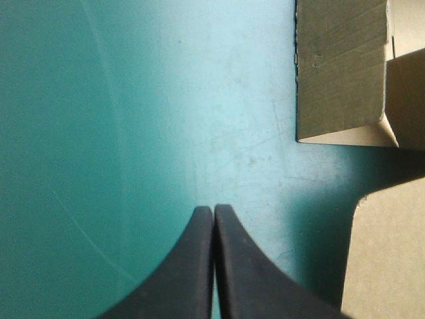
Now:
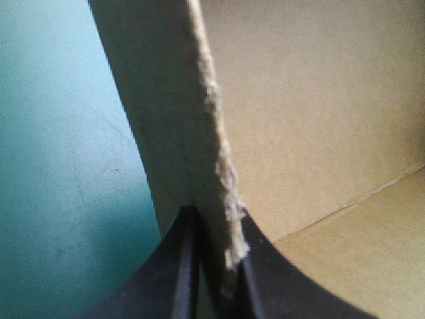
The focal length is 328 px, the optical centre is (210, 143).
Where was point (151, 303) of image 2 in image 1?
on the gripper
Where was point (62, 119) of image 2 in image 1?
[269, 32]
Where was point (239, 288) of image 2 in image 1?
on the gripper
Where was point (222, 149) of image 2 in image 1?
moved
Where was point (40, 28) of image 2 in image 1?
out of view
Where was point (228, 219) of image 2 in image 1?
moved
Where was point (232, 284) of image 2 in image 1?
on the gripper
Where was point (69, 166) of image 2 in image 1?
[271, 83]
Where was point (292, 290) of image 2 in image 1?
on the gripper
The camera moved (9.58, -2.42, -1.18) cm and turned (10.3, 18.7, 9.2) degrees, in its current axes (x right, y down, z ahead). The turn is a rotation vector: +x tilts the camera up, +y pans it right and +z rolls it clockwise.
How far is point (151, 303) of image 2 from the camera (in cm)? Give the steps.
In image 1: it moves with the camera, so can't triangulate
Depth ≈ 6.3 cm
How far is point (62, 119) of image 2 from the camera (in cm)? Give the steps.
In image 1: (269, 32)
Lens distortion: small
With the camera's turn undone = (269, 32) rotated by (-10.3, -18.7, -9.2) degrees = (148, 95)
Shift in x = 148 - 62 = 86 px
Pixels from centre = 148 - 210 = -62 px
Depth = (focal length × move right - pixels from centre × move ahead) / shift = (328 × 9.58 - (-62) × (-1.18)) / 86 = (3142.24 - 73.16) / 86 = 3069.08 / 86 = 35.7 cm
